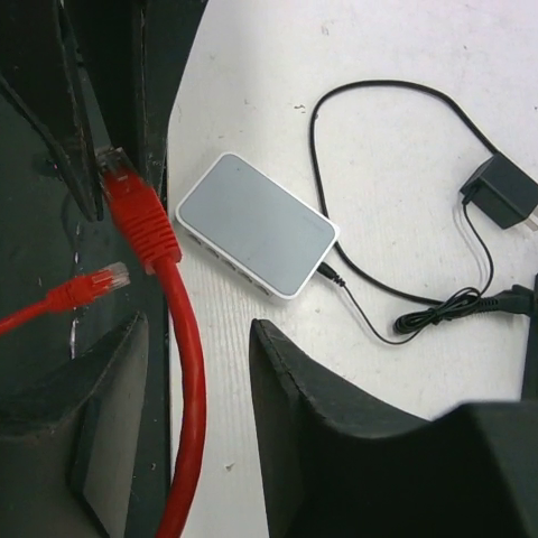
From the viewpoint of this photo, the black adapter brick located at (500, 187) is 14.7 inches away.
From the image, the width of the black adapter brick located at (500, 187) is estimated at 2.0 inches.
